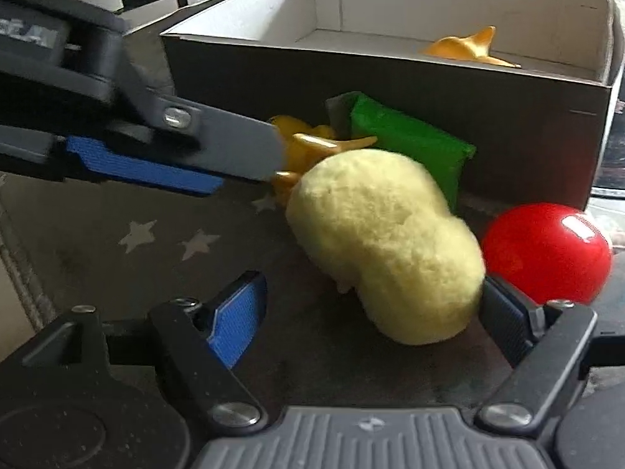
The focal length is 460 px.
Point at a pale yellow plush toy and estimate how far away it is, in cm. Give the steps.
Position in the image: (369, 215)
Endpoints: (328, 158), (455, 334)
Span in pixels = sqrt((455 - 328)**2 + (334 - 158)**2) = 217 px
Real span ~ 7.6 cm
Depth = focal length * real span / span in pixels = 460 * 7.6 / 217 = 16.1 cm
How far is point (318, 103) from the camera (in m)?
0.250
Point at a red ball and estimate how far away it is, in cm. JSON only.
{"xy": [549, 249], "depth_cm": 16.9}
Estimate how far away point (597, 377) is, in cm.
13.2
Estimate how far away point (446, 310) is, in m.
0.143
